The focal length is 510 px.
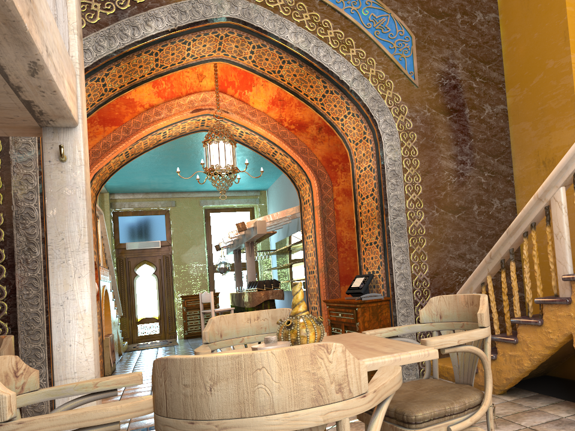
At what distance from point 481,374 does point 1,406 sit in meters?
4.47

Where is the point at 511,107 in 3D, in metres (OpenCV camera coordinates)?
(3.12, -1.56, 6.89)

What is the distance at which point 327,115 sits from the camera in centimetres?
739

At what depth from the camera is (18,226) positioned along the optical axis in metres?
5.46

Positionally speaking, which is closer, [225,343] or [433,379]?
[433,379]

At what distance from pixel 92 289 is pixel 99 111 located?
6.02 meters

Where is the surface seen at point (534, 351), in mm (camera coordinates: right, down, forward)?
(2191, 1212, 4156)

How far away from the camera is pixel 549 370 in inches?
204

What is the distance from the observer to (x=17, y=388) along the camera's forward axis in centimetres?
224

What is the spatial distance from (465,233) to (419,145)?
1.33 metres

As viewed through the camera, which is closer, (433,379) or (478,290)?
(433,379)

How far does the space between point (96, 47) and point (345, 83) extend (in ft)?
8.76

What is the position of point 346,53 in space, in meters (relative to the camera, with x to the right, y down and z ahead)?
(0.71, -2.03, 6.54)

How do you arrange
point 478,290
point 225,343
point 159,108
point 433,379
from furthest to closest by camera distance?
point 159,108 → point 478,290 → point 225,343 → point 433,379

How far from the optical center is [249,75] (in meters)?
9.24

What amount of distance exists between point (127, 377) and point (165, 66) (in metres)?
5.23

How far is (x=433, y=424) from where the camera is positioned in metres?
2.32

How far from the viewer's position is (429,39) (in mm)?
6842

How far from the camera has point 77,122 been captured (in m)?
3.67

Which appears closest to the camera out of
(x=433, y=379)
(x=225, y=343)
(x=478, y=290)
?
(x=433, y=379)

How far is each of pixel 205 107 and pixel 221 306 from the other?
28.9ft

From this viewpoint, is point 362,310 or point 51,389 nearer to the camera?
point 51,389

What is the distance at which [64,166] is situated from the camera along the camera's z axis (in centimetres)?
365
